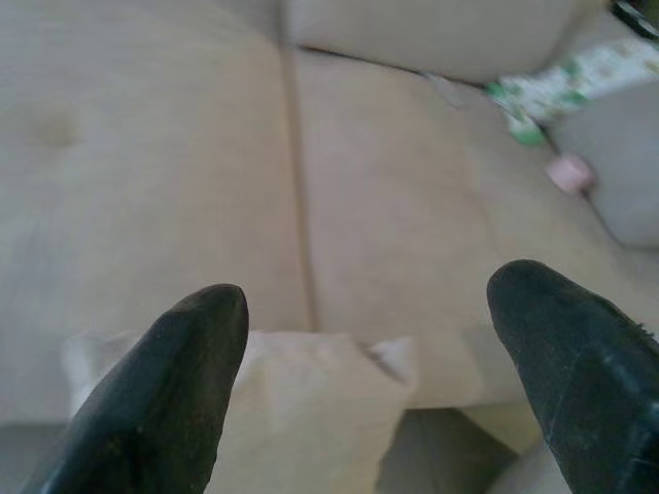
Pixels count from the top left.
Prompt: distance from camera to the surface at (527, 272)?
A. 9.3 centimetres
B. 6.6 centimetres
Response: A

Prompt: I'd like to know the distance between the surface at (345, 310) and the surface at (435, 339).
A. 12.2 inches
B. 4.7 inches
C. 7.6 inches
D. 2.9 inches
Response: B

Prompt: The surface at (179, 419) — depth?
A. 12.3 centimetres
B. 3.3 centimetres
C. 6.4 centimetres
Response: C

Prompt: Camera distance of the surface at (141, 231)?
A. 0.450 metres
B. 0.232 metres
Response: A

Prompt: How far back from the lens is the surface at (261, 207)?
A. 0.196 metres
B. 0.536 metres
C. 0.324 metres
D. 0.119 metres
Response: B

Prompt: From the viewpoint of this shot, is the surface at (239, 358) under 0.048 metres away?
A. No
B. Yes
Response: A

